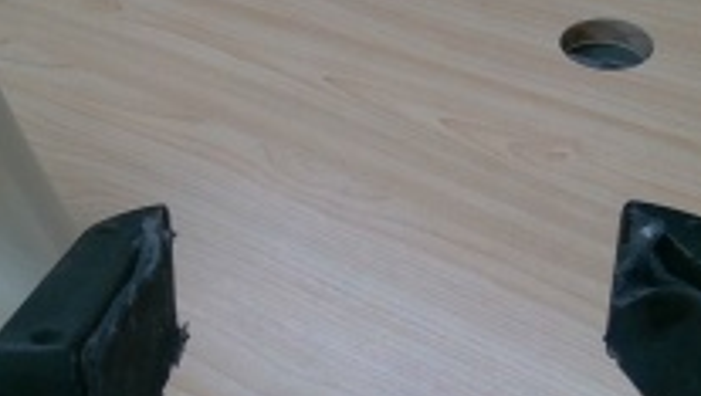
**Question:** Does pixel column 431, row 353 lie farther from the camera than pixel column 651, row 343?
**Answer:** Yes

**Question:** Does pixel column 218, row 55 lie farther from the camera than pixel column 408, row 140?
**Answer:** Yes

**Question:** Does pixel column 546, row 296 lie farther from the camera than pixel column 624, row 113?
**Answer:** No

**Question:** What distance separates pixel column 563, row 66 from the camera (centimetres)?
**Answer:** 40.2 cm from the camera.

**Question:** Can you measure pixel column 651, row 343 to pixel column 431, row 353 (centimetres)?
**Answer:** Estimated: 20.0 cm.

